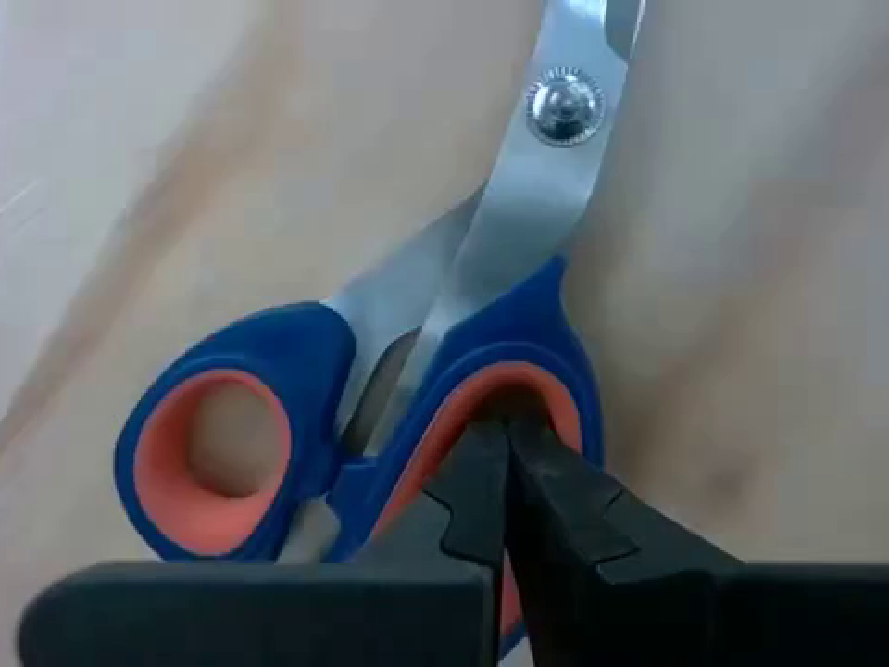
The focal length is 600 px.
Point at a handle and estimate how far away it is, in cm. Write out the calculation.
Position in the image: (280, 352)
Edges: (152, 547), (334, 313)
Size in the image = √((334 − 152)² + (547 − 313)²) = 296 px
True size ≈ 5.6 cm
Distance = focal length × true size ÷ size in the image = 600 × 5.6 ÷ 296 = 11.4 cm
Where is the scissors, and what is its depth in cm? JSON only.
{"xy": [465, 284], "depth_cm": 10.7}
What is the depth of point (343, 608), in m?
0.035
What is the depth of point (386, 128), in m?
0.112
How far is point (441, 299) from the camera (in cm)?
10.8
